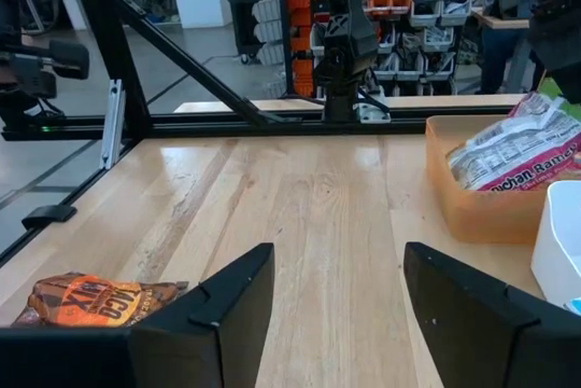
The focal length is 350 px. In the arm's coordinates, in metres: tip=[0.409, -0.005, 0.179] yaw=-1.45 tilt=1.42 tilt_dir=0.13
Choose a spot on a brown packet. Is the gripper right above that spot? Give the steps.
Brown packet: pixel (74, 300)
Going straight down, the gripper lands: below the image
Offset right in the image ≈ -0.216 m
Offset up in the image ≈ 0.124 m
Image right, in the arm's axes = (cos(yaw), sin(yaw)) = (cos(-1.45), sin(-1.45)) = (0.121, -0.993)
Image up, in the arm's axes = (-sin(yaw), cos(yaw)) = (0.993, 0.121)
Move = offset right * image right + offset up * image up = -0.216 * (0.121, -0.993) + 0.124 * (0.993, 0.121) = (0.097, 0.229) m
Goal = tip + move = (0.409, -0.005) + (0.097, 0.229) = (0.506, 0.224) m
Distance to move = sqrt(0.097^2 + 0.229^2) = 0.249 m
Lined up (within 0.02 m)? 0.249 >= 0.02, so no
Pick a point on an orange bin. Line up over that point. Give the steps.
Orange bin: pixel (489, 216)
Going straight down, the gripper lands: below the image
Offset right in the image ≈ 0.158 m
Offset up in the image ≈ 0.194 m
Image right, in the arm's axes = (cos(yaw), sin(yaw)) = (cos(-1.45), sin(-1.45)) = (0.121, -0.993)
Image up, in the arm's axes = (-sin(yaw), cos(yaw)) = (0.993, 0.121)
Move = offset right * image right + offset up * image up = 0.158 * (0.121, -0.993) + 0.194 * (0.993, 0.121) = (0.212, -0.133) m
Goal = tip + move = (0.409, -0.005) + (0.212, -0.133) = (0.621, -0.138) m
Distance to move = sqrt(0.212^2 + (-0.133)^2) = 0.250 m
Already lined up (within 0.02 m)? 0.250 >= 0.02, so no
